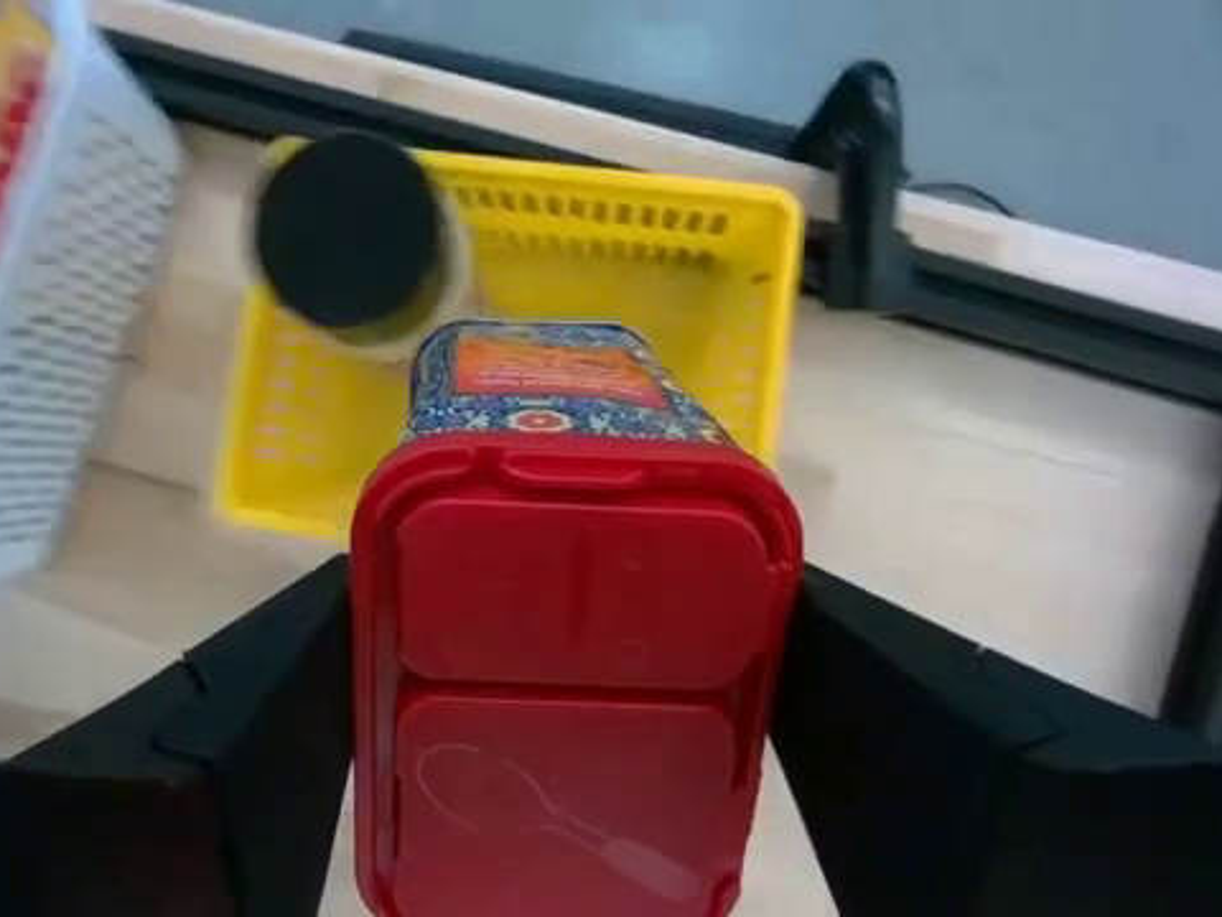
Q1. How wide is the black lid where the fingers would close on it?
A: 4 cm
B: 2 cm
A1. A

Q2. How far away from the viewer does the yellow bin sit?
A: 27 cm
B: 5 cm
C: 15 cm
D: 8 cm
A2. A

